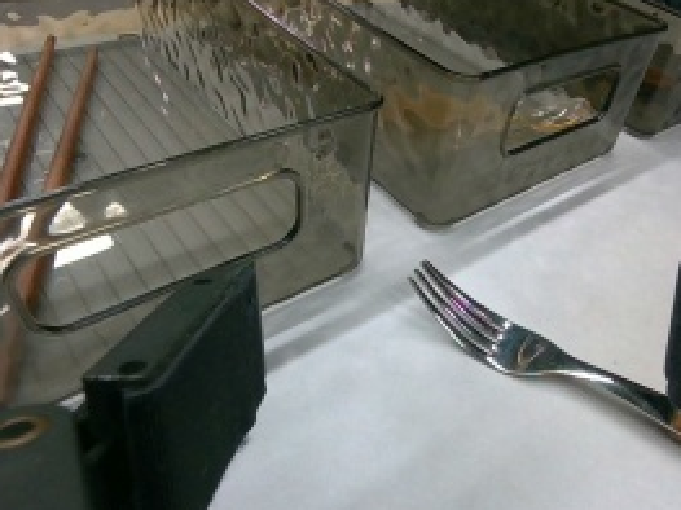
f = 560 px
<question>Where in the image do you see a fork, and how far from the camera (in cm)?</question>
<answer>(x=521, y=353), 20.3cm</answer>
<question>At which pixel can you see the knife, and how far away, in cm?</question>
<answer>not in this picture</answer>
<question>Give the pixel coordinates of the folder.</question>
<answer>not in frame</answer>
